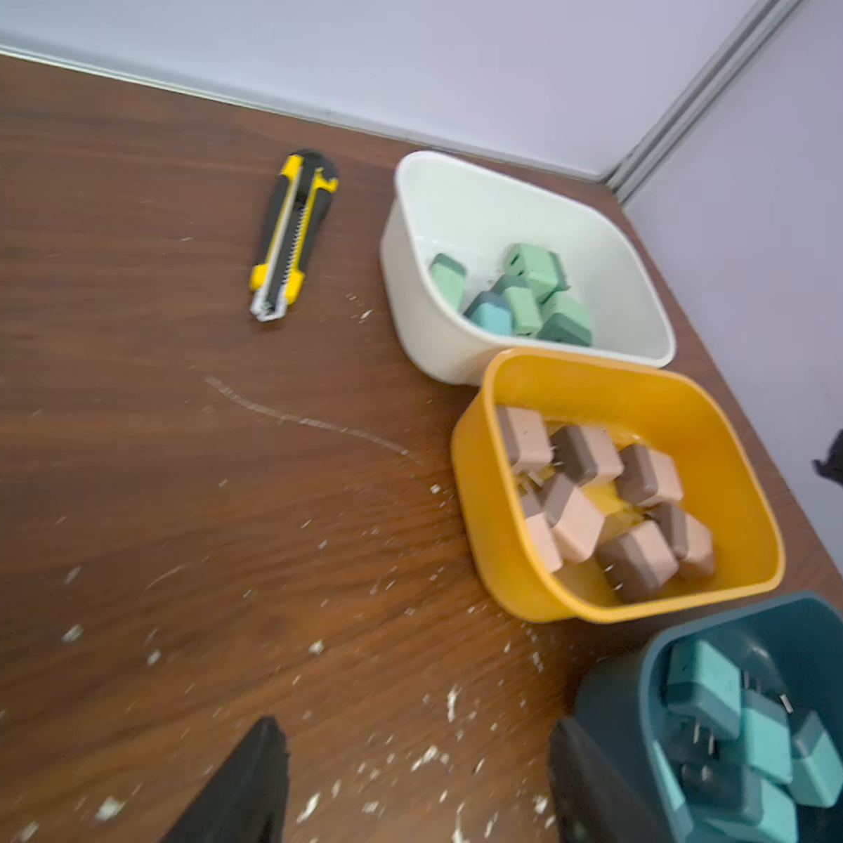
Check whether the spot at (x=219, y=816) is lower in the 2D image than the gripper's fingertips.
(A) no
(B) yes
B
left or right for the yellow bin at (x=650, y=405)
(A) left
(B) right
B
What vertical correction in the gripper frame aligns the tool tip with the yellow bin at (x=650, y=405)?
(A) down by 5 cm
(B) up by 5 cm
A
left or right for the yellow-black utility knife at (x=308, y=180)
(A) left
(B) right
A
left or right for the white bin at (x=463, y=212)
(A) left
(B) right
B
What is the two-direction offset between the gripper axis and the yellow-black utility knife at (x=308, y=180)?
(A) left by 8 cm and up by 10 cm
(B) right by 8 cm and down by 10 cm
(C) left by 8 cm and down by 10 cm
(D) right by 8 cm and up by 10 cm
A
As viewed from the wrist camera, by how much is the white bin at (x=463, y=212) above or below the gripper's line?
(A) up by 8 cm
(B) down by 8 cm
A
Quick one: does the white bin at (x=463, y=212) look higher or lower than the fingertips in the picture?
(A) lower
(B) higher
B
